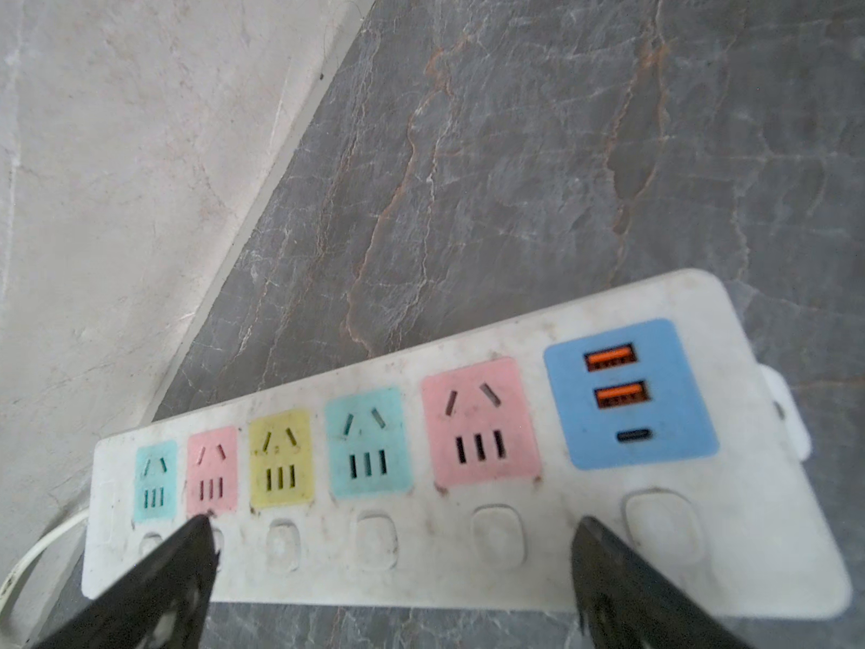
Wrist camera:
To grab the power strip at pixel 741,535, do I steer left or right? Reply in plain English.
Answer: To reach the power strip, the hand has to go right.
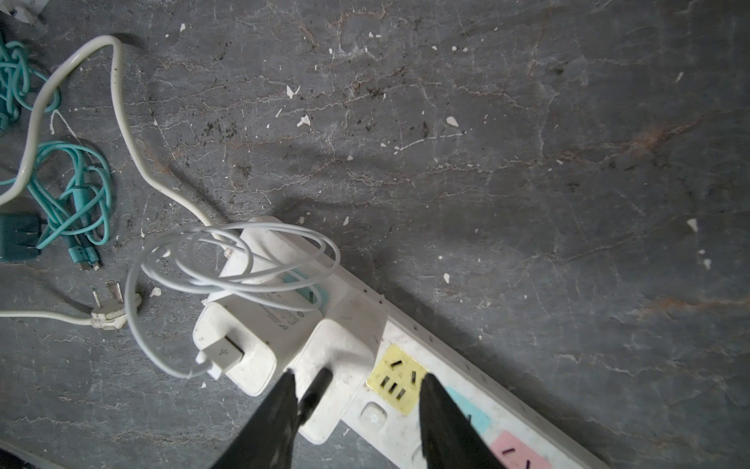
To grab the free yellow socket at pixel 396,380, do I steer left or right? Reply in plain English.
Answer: To reach the free yellow socket at pixel 396,380, the hand has to go right.
